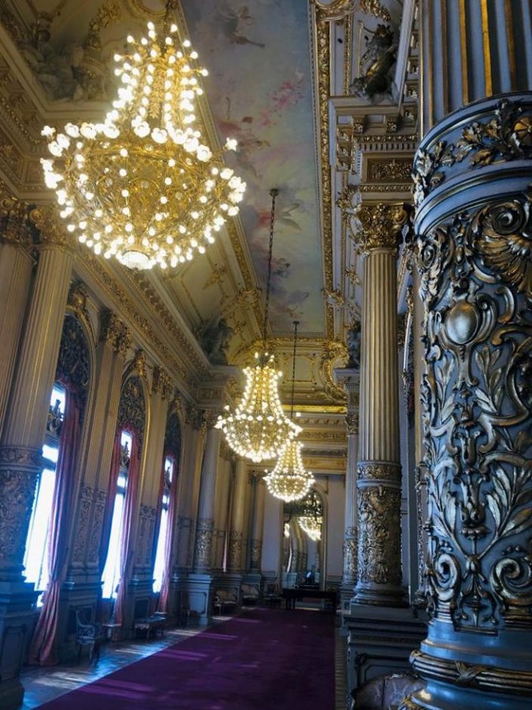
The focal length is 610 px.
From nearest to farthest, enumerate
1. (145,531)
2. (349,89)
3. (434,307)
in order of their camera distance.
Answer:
(434,307), (349,89), (145,531)

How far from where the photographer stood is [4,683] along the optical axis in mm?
6047

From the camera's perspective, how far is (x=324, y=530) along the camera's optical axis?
21.6 metres

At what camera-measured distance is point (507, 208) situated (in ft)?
4.77

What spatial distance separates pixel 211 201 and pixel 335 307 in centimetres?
974

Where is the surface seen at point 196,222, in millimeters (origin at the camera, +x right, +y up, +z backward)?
(-637, 1213, -5594)

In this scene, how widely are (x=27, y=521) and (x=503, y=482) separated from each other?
6438 mm

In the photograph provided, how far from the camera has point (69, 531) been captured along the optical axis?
8984 mm

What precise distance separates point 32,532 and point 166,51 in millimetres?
6377

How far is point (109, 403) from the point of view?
10.4m

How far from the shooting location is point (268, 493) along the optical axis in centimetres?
2256

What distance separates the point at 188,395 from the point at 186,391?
28cm

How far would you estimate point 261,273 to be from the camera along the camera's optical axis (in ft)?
48.2

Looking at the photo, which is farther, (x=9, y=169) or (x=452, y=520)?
(x=9, y=169)

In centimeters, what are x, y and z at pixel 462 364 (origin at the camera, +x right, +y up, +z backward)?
(47, -2, -145)

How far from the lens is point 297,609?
21.2 meters

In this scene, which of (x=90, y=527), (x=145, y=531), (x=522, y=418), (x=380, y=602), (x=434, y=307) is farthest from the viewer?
(x=145, y=531)

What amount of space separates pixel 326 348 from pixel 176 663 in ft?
37.5

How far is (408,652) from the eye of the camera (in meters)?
5.24

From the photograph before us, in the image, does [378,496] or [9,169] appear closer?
[378,496]

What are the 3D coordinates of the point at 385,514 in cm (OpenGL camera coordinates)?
(114, -152, -581)

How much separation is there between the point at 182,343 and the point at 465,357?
43.8ft

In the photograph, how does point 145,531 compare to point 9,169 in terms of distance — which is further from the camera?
point 145,531
